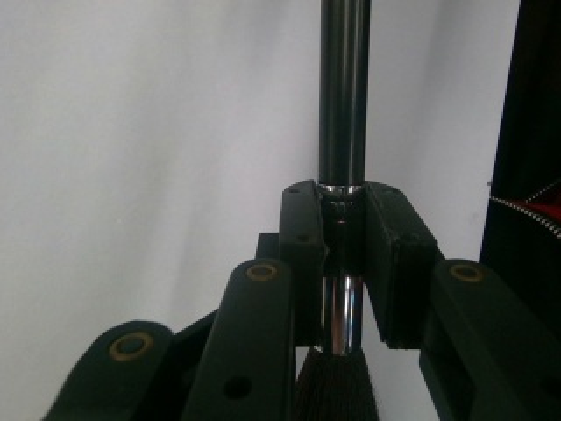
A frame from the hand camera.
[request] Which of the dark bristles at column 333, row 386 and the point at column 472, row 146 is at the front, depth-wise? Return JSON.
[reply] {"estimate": "dark bristles at column 333, row 386"}
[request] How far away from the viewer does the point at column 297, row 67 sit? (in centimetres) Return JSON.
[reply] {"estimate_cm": 18.5}
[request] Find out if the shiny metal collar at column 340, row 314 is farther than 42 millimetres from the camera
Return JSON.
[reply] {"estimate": true}
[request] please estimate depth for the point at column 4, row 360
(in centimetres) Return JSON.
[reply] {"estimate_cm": 16.6}
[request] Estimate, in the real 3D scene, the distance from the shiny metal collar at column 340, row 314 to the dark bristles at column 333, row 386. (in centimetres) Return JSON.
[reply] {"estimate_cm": 1.6}
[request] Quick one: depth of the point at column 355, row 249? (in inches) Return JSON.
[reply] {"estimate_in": 3.6}
